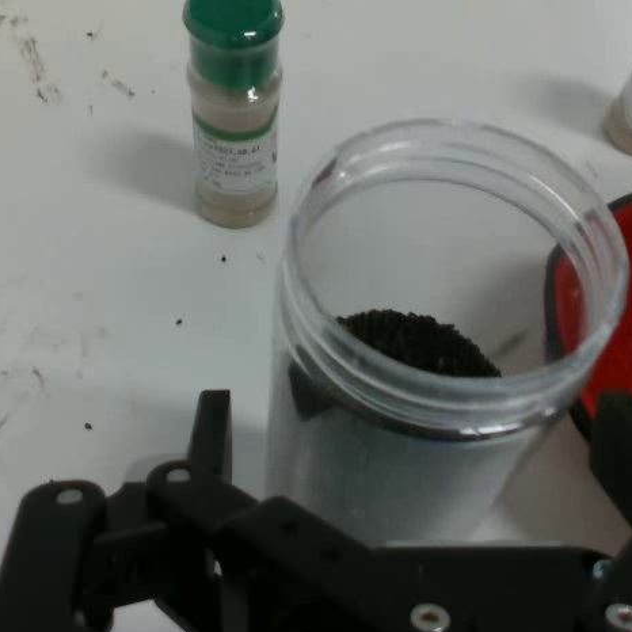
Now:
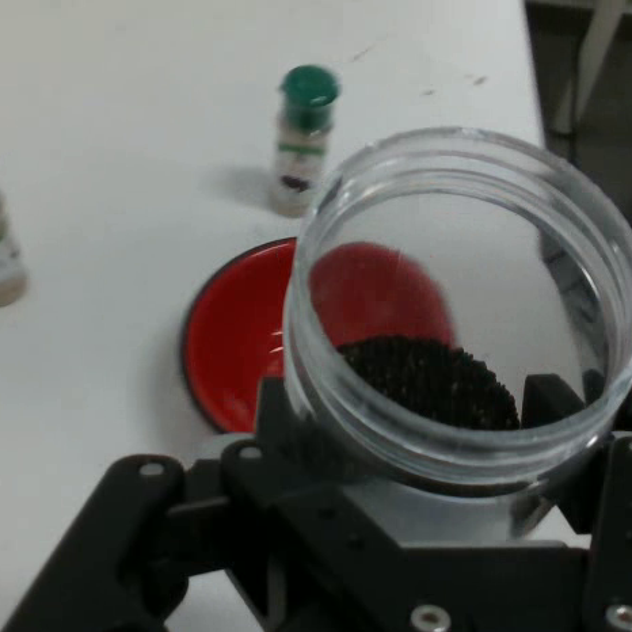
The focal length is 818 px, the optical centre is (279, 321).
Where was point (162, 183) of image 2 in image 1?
[453, 88]
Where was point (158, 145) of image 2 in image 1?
[447, 37]
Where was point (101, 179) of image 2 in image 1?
[371, 73]
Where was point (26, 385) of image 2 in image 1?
[271, 343]
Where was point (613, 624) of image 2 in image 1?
on the gripper
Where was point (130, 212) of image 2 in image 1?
[411, 122]
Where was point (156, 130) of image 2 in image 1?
[444, 18]
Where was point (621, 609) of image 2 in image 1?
on the gripper
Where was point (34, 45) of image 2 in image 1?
out of view
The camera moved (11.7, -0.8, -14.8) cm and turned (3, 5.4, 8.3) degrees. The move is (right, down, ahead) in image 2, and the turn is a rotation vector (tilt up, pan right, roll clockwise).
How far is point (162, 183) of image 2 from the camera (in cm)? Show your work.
Same point in image 1: (453, 88)
Lens distortion: small
With the camera's turn undone = (453, 88) rotated by (-3, -5.4, -8.3) degrees = (341, 120)
Shift in x = 341 - 162 = 179 px
Pixels from centre = 341 - 279 = 62 px
Depth = (focal length · move right - pixels from centre · move ahead) / shift = (818 · 11.7 - 62 · (-14.8)) / 179 = (9570.6 - (-917.6)) / 179 = 10488.2 / 179 = 58.6 cm
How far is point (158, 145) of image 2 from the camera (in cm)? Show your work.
Same point in image 1: (447, 37)
Lens distortion: small
With the camera's turn undone = (447, 37) rotated by (-3, -5.4, -8.3) degrees = (328, 72)
Shift in x = 328 - 158 = 170 px
Pixels from centre = 328 - 279 = 49 px
Depth = (focal length · move right - pixels from centre · move ahead) / shift = (818 · 11.7 - 49 · (-14.8)) / 170 = (9570.6 - (-725.2)) / 170 = 10295.8 / 170 = 60.6 cm
